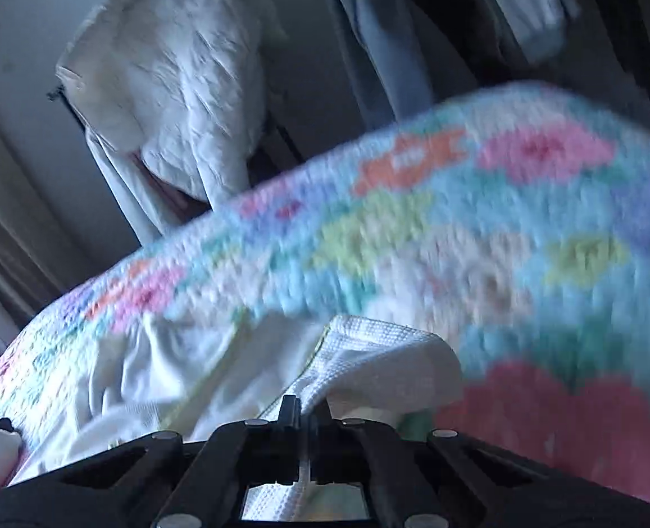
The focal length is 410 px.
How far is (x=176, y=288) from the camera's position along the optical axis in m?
0.584

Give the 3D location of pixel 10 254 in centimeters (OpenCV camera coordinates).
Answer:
(-107.9, -6.7, 117.2)

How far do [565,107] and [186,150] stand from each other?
0.833m

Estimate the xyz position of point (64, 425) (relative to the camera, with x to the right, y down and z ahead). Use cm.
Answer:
(-31.1, 18.6, 40.7)

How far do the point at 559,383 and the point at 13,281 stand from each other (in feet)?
4.954

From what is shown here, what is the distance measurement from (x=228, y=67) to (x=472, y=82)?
520 millimetres

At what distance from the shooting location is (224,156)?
887 mm

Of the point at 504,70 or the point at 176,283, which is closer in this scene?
the point at 176,283

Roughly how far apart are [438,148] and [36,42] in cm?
149.8

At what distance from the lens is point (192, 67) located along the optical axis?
815 millimetres

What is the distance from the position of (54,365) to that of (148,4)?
825 mm

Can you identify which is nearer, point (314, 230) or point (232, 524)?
point (232, 524)

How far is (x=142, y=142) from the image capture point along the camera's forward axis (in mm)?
992

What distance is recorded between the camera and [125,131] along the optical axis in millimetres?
959

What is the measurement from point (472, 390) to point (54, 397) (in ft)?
1.845

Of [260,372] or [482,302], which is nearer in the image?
[482,302]

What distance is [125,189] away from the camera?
105.6cm

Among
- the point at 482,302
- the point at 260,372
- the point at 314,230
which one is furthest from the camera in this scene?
the point at 314,230

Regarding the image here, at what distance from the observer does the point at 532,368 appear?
0.210 meters

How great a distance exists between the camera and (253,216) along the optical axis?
66.8cm

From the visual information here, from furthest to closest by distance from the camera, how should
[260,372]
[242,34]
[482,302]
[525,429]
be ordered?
[242,34] > [260,372] > [482,302] > [525,429]

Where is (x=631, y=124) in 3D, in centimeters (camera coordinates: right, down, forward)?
(34.5, -16.7, 36.5)

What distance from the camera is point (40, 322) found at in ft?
2.957
